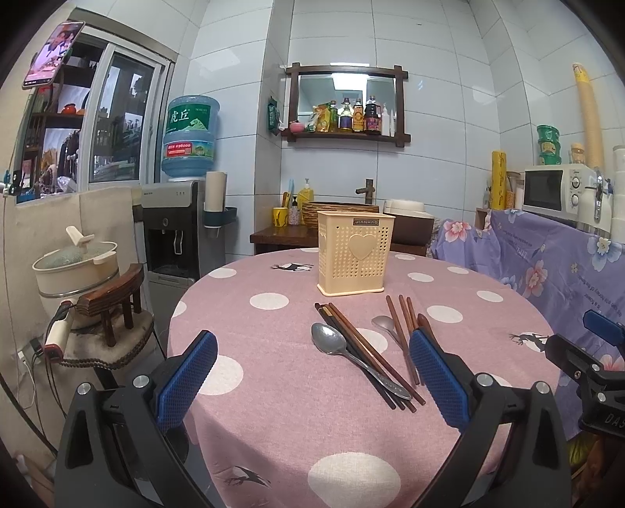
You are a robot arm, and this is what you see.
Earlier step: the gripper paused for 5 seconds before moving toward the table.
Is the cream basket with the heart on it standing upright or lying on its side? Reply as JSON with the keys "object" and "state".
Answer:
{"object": "cream basket", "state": "upright"}
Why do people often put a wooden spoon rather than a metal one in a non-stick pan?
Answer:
Wood is softer than metal, so it is less likely to scratch the non-stick coating.
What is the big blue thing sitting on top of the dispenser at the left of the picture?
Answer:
It is a large blue water bottle.
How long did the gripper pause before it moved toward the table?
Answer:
It paused for 5 seconds.
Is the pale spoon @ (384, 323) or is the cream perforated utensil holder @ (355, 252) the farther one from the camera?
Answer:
the cream perforated utensil holder
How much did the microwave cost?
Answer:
I can't tell what the microwave cost, since no price can be seen in the photo.
